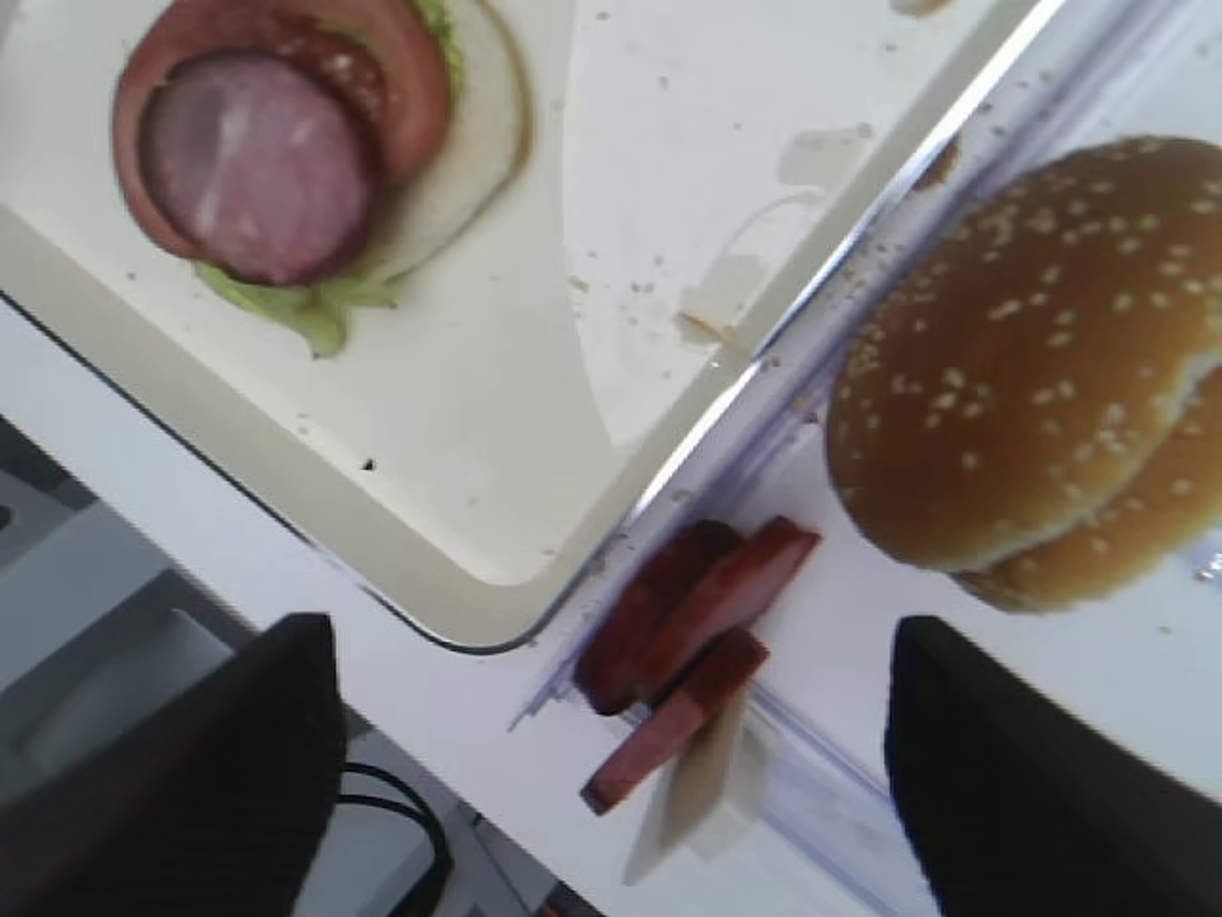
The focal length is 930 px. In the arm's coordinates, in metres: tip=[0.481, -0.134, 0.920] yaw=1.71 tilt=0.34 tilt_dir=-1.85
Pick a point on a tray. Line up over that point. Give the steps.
Tray: pixel (493, 419)
Spot straight below the gripper: (776, 426)
Error right in the picture: about -0.083 m
Error up in the picture: about -0.003 m
Picture right, in the arm's axes = (cos(yaw), sin(yaw)) = (cos(1.71), sin(1.71)) = (-0.139, 0.990)
Picture up, in the arm's axes = (-sin(yaw), cos(yaw)) = (-0.990, -0.139)
Move = error right * picture right + error up * picture up = -0.083 * (-0.139, 0.990) + (-0.003) * (-0.990, -0.139) = (0.015, -0.082) m
Target = tip + move = (0.481, -0.134) + (0.015, -0.082) = (0.496, -0.216) m
Distance to move = sqrt(0.015^2 + (-0.082)^2) = 0.083 m
Lined up already (within 0.02 m)? 0.083 >= 0.02, so no
